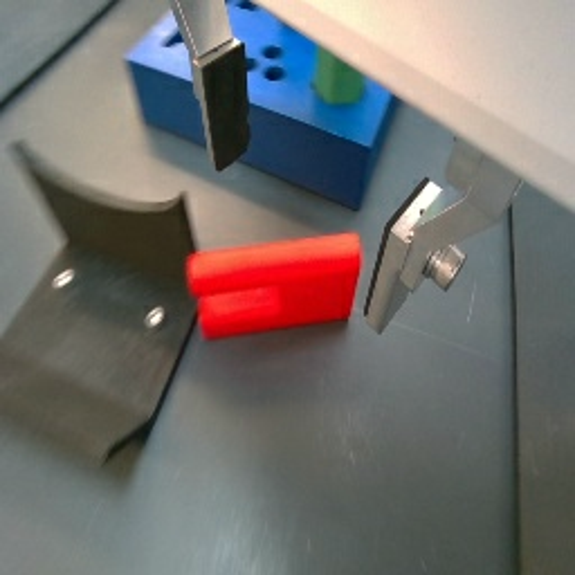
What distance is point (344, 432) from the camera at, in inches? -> 8.3 inches
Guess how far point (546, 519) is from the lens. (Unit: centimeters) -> 17.3 centimeters
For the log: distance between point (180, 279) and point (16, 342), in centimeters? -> 11.2 centimeters
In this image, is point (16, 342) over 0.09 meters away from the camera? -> yep
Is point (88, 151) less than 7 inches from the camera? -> nope
